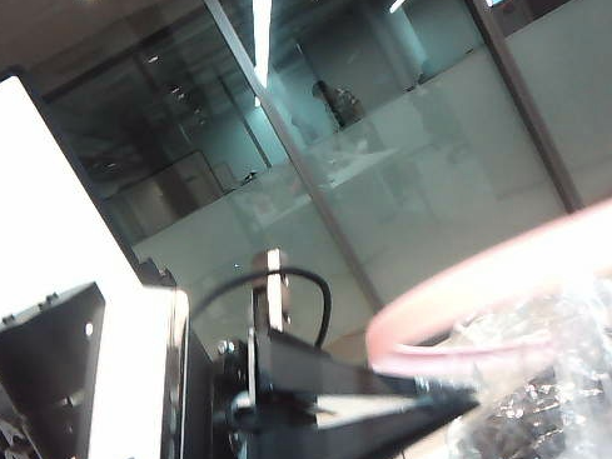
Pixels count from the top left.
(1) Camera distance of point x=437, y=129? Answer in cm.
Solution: Approximately 292 cm.
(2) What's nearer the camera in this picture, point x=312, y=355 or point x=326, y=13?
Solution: Point x=312, y=355.
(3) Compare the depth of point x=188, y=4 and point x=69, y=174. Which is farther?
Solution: Point x=188, y=4.
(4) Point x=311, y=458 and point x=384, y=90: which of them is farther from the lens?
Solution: Point x=384, y=90.
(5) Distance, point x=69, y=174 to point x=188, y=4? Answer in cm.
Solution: Approximately 227 cm.
